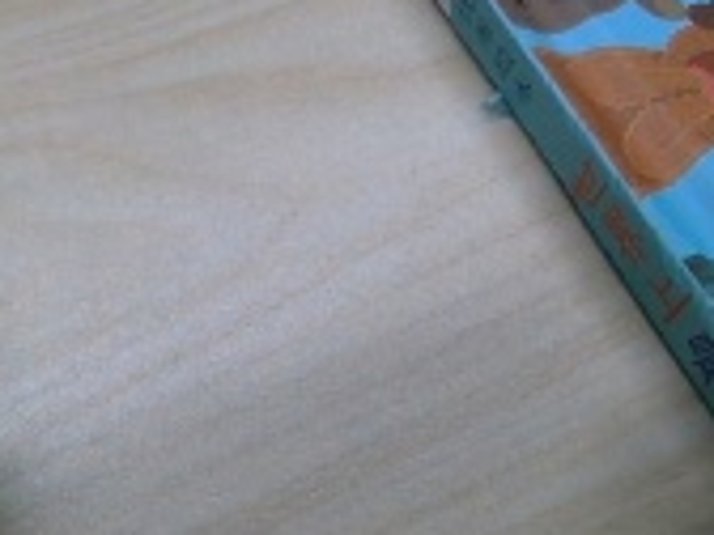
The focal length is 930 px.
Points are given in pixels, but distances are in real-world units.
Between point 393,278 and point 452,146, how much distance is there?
22mm

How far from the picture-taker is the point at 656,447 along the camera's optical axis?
108 mm

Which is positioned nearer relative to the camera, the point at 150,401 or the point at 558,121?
the point at 150,401

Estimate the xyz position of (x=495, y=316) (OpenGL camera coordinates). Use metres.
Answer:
(0.017, -0.006, -0.115)

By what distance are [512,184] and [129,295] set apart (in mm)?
52

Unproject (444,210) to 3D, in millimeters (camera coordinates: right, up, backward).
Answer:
(11, 7, -122)

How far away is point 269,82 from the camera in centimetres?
13.1

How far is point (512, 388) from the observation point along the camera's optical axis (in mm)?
110

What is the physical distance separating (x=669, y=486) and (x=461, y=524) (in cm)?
2.4

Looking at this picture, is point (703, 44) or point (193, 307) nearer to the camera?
point (193, 307)

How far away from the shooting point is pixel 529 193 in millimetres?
125

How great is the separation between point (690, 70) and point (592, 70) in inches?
0.54

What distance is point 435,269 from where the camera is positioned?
117 mm

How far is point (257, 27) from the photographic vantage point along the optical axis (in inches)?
5.35

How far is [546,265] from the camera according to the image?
119mm

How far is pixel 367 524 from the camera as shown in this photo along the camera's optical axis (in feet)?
0.327

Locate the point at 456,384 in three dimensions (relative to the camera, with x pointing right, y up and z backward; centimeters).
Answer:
(1.1, -1.4, -11.0)

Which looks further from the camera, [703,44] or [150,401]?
[703,44]

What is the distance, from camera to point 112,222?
0.384 feet

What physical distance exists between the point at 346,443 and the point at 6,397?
4.0 cm
